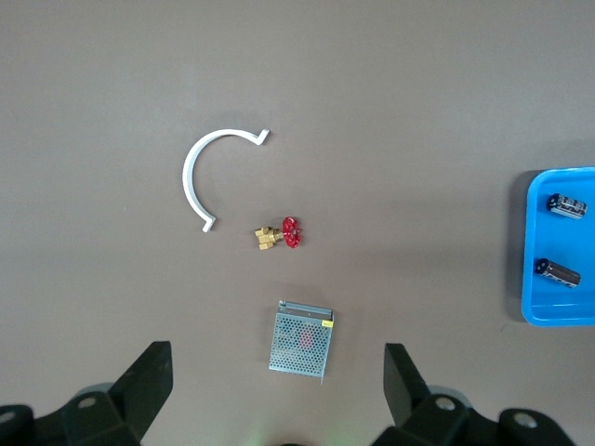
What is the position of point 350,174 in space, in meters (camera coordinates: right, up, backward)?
(0.083, 0.088, -0.603)

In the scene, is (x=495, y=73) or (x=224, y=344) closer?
(x=495, y=73)

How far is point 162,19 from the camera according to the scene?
573 mm

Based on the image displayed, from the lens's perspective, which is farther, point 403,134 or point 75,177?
point 75,177

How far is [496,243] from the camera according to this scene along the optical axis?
0.611 meters

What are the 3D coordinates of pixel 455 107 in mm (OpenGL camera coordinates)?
(248, 192, -574)

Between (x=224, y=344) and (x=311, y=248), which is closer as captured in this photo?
(x=311, y=248)

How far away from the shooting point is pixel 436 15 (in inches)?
21.69

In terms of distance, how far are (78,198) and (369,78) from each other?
1.776 feet

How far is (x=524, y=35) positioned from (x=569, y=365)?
1.873 feet

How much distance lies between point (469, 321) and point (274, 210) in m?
0.397

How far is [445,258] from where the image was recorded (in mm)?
620

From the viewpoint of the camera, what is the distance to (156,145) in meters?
0.611

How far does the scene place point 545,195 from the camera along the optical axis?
0.588 m

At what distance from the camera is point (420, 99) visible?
574 mm

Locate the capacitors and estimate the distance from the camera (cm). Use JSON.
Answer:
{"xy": [566, 206], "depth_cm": 56.5}

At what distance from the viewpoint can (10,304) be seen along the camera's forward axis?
68.1 centimetres

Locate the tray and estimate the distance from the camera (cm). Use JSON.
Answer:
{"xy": [549, 307], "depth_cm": 62.2}

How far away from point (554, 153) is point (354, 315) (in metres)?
0.425
